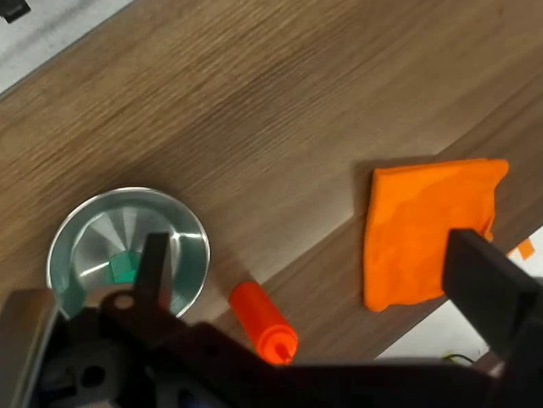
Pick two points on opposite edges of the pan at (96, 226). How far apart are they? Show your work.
Real span ≈ 13.2 cm
Opposite edges: (48, 252), (210, 251)
Apparent span = √((210 - 48)² + (252 - 251)²) = 162 px
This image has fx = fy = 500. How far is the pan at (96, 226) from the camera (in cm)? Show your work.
Depth = focal length · real span / apparent span = 500 · 13.2 / 162 = 40.7 cm
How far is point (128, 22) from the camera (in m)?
0.386
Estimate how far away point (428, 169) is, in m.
0.497
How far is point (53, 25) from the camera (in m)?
1.012
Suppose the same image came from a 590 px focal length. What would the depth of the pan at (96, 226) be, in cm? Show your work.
Depth = focal length · real span / apparent span = 590 · 13.2 / 162 = 48.1 cm
